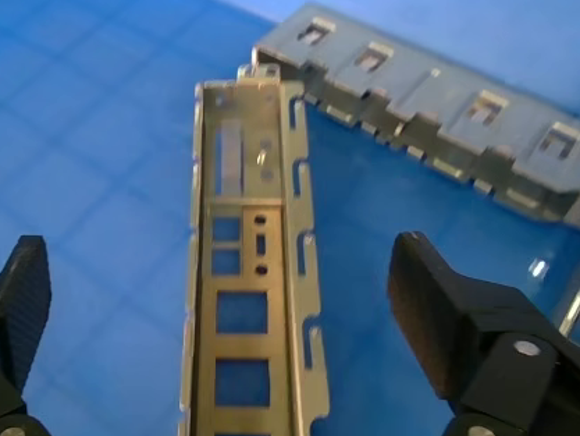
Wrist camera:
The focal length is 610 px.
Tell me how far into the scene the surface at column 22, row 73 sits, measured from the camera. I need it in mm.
228
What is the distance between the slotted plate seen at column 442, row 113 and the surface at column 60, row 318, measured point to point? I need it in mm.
135
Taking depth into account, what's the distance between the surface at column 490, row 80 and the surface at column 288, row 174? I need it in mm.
83
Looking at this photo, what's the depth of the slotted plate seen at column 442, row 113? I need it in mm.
203
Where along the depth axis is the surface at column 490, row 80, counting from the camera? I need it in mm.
214
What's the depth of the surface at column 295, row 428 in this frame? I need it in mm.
141
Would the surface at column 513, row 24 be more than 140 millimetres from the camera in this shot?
yes
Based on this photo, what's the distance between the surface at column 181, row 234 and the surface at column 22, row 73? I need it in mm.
102
